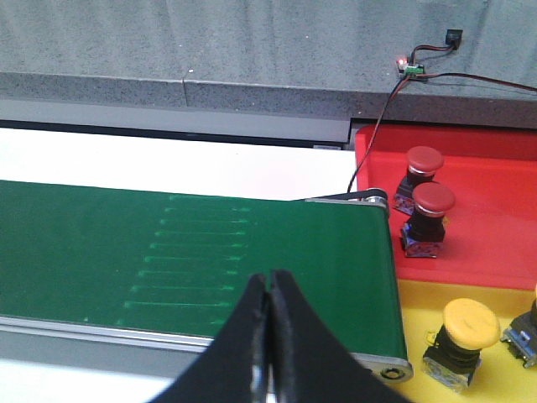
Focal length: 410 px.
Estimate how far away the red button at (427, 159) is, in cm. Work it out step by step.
Real size: about 3.6 cm
Endpoints: (407, 159), (443, 159)
Size in the image = 443 - 407 = 36 px
Distance from the camera = focal length * real size / size in the image = 410 * 3.6 / 36 = 41.0 cm
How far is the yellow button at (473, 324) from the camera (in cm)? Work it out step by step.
Real size: about 3.7 cm
Endpoints: (445, 324), (498, 324)
Size in the image = 498 - 445 = 53 px
Distance from the camera = focal length * real size / size in the image = 410 * 3.7 / 53 = 28.6 cm
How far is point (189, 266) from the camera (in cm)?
34.6
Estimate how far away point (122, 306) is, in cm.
31.8
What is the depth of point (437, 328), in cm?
37.5
